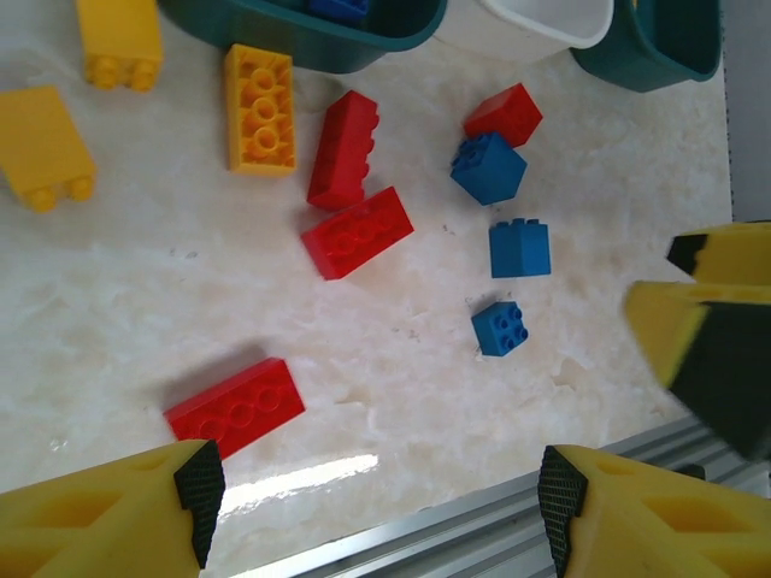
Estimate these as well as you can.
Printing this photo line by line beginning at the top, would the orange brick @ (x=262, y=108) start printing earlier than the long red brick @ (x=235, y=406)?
Yes.
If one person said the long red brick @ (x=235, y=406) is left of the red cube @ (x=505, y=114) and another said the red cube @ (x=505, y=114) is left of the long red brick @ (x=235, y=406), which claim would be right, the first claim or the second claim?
The first claim.
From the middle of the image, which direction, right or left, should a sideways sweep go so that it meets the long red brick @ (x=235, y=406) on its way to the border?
Left.
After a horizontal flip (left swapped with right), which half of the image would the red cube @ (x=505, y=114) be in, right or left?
Left.
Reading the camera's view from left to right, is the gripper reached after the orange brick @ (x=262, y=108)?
Yes.
